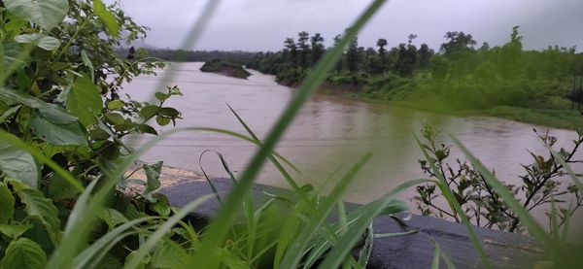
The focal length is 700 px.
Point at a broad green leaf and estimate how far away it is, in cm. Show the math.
Pixel: (57, 132)
Endpoints: (29, 124), (86, 141)
Apparent size = sqrt((86 - 29)**2 + (141 - 124)**2) = 59 px
Actual size ~ 8.0 cm
Depth = focal length * actual size / apparent size = 700 * 8.0 / 59 = 94.9 cm
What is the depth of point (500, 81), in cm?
48.6
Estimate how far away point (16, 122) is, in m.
1.037
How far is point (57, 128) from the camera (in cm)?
95.2
